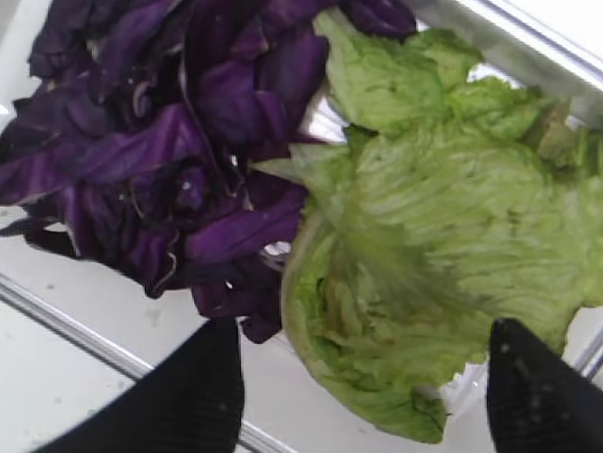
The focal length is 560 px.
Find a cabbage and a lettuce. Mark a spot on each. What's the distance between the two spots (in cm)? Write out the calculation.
Cabbage: pixel (156, 121), depth ≈ 17.3 cm
Lettuce: pixel (455, 247), depth ≈ 15.3 cm
Offset in the image plane ≈ 9.6 cm
Depth offset = 17.3 - 15.3 = 2.0 cm
Total distance = √(offset in the image plane² + depth offset²) = √(9.6² + 2.0²) = 9.8 cm
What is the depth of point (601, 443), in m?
0.073
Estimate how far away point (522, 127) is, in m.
0.164
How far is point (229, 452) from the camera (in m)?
0.110
